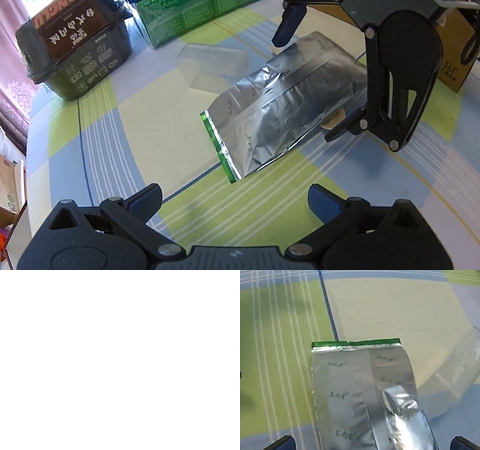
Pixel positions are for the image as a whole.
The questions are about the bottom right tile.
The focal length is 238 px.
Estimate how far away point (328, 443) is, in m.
0.144
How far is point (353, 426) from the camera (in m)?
0.143
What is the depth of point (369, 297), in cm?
23.9
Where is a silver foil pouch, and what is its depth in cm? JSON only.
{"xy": [370, 415], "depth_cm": 14.3}
